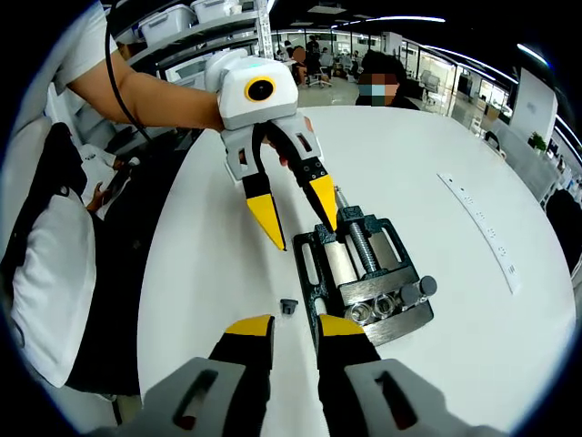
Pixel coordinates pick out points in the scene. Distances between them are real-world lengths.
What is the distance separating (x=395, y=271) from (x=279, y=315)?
0.124 metres

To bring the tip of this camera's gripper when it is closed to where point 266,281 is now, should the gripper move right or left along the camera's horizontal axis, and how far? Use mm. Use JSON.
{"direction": "left", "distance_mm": 35}

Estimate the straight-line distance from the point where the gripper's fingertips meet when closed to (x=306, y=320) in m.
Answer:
0.067

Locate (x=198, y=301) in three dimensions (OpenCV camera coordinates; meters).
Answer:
(-0.115, 0.093, 0.199)

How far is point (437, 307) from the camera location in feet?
0.541

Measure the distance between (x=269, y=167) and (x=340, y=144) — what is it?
0.168 metres

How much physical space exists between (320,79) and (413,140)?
13.379 ft

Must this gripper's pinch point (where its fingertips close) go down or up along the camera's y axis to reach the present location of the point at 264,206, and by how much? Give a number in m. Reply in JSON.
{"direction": "up", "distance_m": 0.077}

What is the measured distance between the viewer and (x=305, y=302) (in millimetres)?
192

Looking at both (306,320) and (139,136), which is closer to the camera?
(306,320)

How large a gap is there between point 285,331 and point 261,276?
2.81 inches

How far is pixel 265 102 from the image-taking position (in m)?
0.148

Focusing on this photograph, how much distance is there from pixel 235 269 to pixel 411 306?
19.9 cm

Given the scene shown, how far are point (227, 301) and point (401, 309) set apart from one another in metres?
0.180

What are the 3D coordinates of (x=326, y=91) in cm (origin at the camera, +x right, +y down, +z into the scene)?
(65.5, -265.8, 313.8)

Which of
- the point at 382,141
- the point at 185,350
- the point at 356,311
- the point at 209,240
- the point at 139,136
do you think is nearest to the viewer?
the point at 356,311

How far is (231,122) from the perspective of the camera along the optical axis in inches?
6.20

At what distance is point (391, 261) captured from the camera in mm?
186

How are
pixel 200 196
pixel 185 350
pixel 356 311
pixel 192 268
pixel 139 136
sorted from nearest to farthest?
pixel 356 311
pixel 185 350
pixel 192 268
pixel 200 196
pixel 139 136

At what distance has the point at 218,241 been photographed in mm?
254

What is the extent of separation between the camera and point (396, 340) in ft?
0.504

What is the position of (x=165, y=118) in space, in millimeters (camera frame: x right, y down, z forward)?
(-193, -158, 207)

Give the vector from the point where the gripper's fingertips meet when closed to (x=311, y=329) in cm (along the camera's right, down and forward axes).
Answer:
(1.3, 4.3, 4.8)

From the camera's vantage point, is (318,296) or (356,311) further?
(318,296)

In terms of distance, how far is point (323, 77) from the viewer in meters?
3.218

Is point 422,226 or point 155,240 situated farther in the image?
point 155,240

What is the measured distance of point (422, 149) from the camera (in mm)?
378
